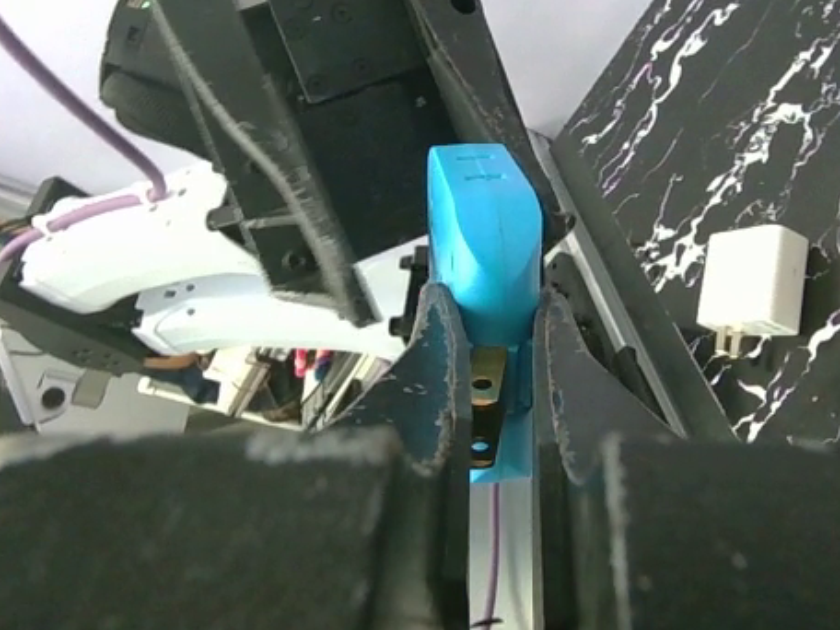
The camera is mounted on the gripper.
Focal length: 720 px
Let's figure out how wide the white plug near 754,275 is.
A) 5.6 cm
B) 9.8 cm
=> A) 5.6 cm
